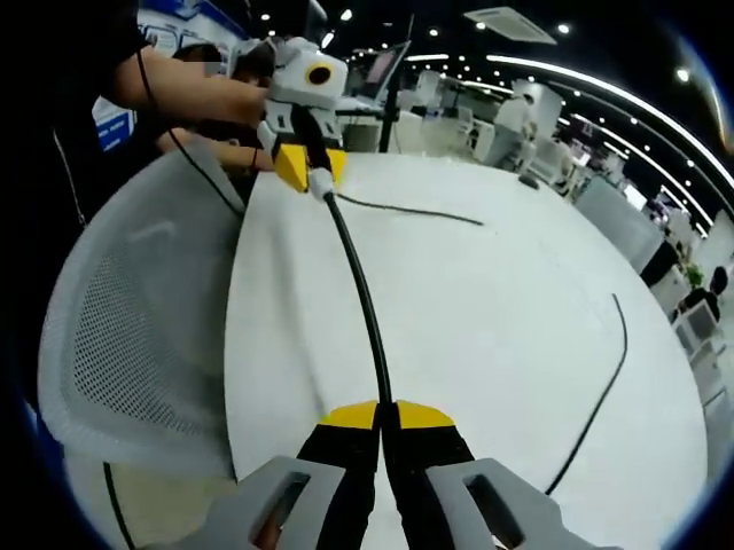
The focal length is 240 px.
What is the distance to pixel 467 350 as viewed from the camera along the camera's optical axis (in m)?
0.250

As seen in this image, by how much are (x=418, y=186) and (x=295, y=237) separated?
342mm

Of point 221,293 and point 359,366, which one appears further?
point 221,293

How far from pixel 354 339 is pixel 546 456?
254 mm

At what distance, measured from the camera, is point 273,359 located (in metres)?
0.213

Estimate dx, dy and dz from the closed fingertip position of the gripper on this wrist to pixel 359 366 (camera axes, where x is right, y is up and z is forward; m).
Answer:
(-0.019, -0.016, 0.098)

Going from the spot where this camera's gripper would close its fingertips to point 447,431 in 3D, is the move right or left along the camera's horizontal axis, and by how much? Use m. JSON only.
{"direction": "right", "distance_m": 0.022}

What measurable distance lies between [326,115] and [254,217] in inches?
9.08

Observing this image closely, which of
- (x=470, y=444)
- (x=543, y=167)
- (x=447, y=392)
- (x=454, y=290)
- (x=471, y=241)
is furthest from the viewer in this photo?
(x=543, y=167)

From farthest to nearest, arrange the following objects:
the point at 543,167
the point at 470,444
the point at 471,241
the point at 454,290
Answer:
the point at 543,167
the point at 471,241
the point at 454,290
the point at 470,444

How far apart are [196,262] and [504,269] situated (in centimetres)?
45.0

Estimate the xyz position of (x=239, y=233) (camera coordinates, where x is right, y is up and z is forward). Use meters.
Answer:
(-0.229, 0.088, 0.358)

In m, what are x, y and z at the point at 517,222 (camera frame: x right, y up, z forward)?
(0.351, 0.153, 0.510)

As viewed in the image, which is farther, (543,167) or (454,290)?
(543,167)

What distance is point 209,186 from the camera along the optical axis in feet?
0.950

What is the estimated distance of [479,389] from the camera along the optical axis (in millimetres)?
218

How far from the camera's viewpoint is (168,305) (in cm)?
17.4

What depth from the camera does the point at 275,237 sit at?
339 millimetres

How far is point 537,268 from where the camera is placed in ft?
1.271

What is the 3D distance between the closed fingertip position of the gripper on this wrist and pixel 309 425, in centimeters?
9.7

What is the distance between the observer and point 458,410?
0.200m

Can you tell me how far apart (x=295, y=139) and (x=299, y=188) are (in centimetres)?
5.4

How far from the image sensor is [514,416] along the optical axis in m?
0.196

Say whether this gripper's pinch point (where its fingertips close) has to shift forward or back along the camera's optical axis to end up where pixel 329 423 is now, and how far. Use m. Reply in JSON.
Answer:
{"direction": "back", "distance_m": 0.044}

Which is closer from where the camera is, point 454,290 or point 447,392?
point 447,392

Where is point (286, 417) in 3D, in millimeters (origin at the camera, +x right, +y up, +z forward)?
(-76, -114, 177)

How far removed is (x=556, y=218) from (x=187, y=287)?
946 mm
